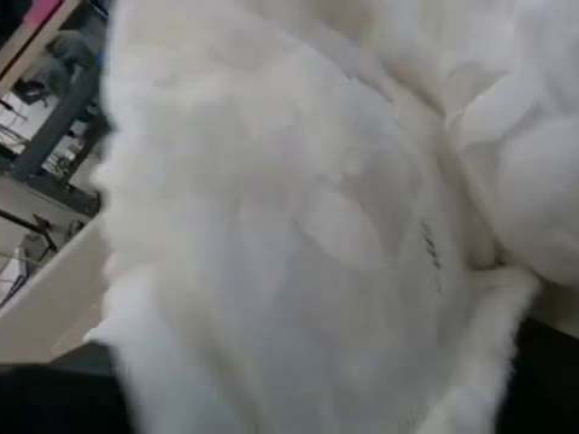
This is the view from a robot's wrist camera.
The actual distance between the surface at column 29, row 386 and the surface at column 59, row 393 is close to 5 millimeters.
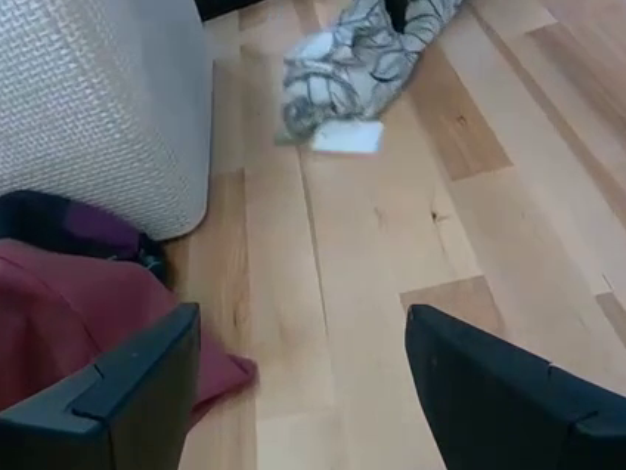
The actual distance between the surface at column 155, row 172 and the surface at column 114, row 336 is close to 106 millimeters.
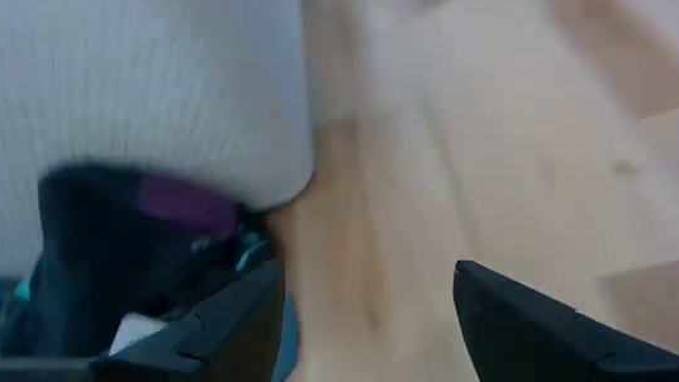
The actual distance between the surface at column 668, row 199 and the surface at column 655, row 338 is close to 64 millimeters.
